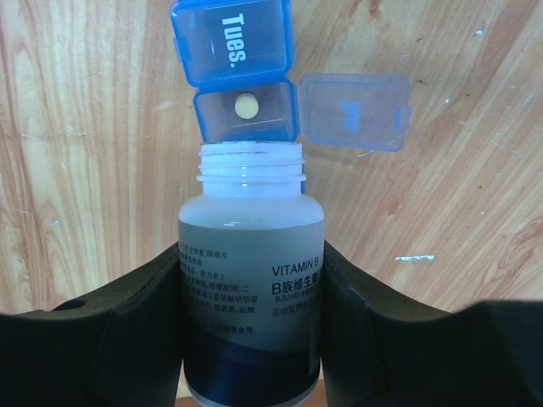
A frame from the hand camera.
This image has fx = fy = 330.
(1) Guess how far the spot at x=326, y=23 is from the lens.
Solution: 0.132 m
(2) Could you estimate how far the spot at x=314, y=353 is from the camera?
Solution: 0.107 m
(3) Judge whether the spot at x=15, y=292 lies more than 0.4 m away from the camera.
Solution: no
(4) What's the distance to the spot at x=111, y=379 from the camera position?
Solution: 0.069 m
